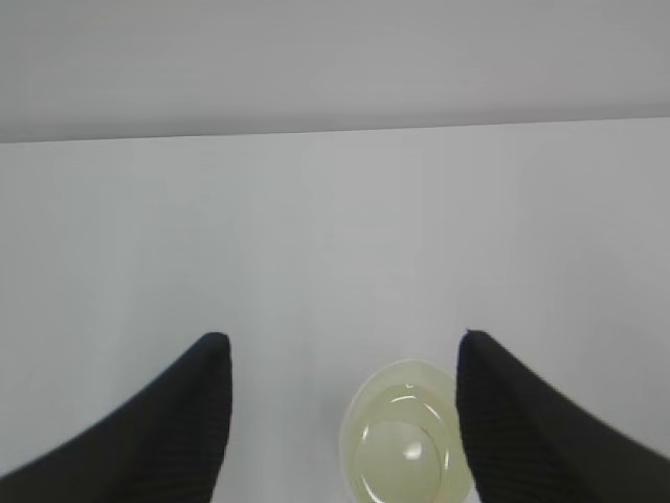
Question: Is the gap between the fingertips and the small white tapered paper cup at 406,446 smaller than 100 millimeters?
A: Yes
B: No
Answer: B: No

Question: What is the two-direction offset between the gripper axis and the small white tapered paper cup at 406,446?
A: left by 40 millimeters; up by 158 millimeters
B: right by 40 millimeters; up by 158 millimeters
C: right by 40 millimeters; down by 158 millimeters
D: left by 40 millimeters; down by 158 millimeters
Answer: C: right by 40 millimeters; down by 158 millimeters

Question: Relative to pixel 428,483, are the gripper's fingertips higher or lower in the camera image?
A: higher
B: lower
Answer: A: higher

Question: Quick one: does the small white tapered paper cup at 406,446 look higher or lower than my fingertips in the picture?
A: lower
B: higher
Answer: A: lower

